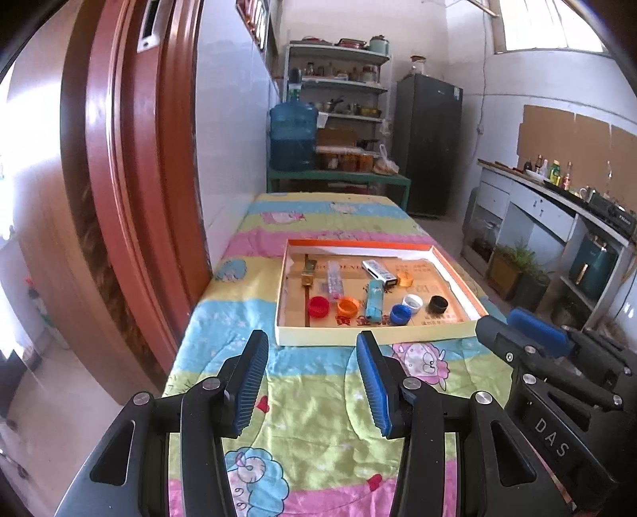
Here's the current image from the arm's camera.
Is the camera more than 10 cm away from the quilt-covered bench near x=310, y=398? -> yep
What's the camera's distance to pixel x=415, y=169? Use centimetres. Tell me briefly. -> Its depth is about 208.9 cm.
Tell me which of pixel x=455, y=199 and pixel x=104, y=239 is more distant from the lens. Tell me briefly. -> That would be pixel x=455, y=199.
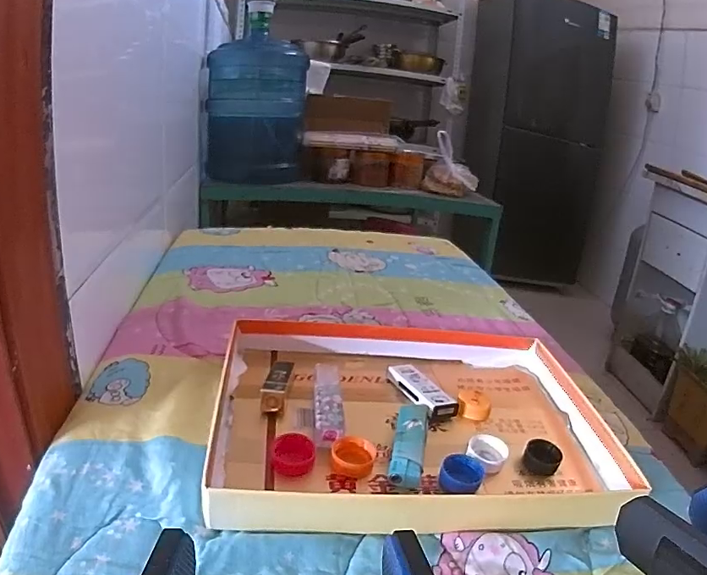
Is the camera more than 70 cm away from the white-and-black pack near x=421, y=390? -> nope
What's the camera's distance to the teal tube near x=408, y=450? Use centimetres. Tell me briefly. -> Its depth is about 34.3 cm.
Tell me which of the gold box near x=276, y=380 and pixel x=676, y=157 is more distant from the lens. Tell me briefly. -> That would be pixel x=676, y=157.
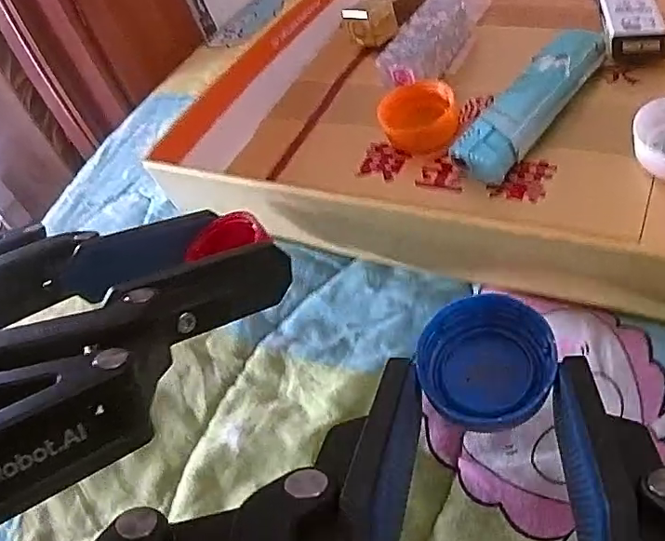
Is the camera more than 20 cm away from pixel x=594, y=471? -> nope
What's the camera's distance to the blue cap near x=485, y=360? Use centimetres. Tell me briefly. -> Its depth is about 12.4 cm.
Tell me which of pixel x=402, y=211 and pixel x=440, y=537 is more distant from the lens. Tell me briefly. -> That would be pixel x=402, y=211.
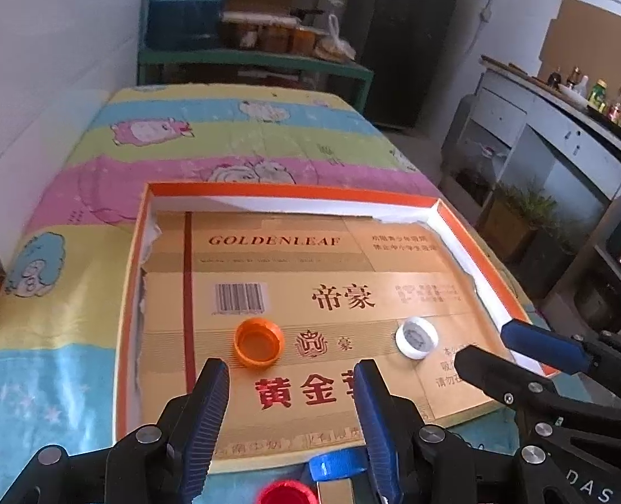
Is the camera more than 9.3 cm away from the orange-rimmed tray near x=137, y=288? -> yep
What's the camera's distance to pixel x=205, y=25? Use centimetres. Tell me briefly. -> Its depth is about 93.0 cm.
Tell me which of pixel x=412, y=5 and pixel x=418, y=459 is more distant from the lens. Tell me briefly. -> That would be pixel x=412, y=5.
